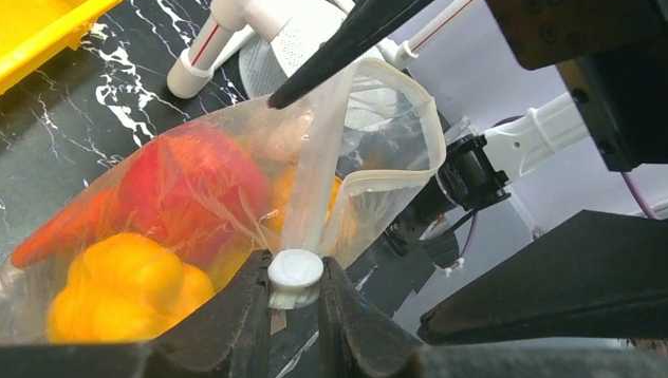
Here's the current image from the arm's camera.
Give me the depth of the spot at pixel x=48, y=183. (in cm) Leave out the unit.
34.3
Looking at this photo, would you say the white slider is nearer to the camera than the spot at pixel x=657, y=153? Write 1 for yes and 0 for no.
1
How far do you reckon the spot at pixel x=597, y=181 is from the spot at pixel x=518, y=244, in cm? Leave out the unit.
16.7
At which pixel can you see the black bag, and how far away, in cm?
not in frame
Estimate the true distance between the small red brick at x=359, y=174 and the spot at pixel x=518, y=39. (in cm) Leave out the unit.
small red brick not visible
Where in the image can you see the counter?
x=73, y=129
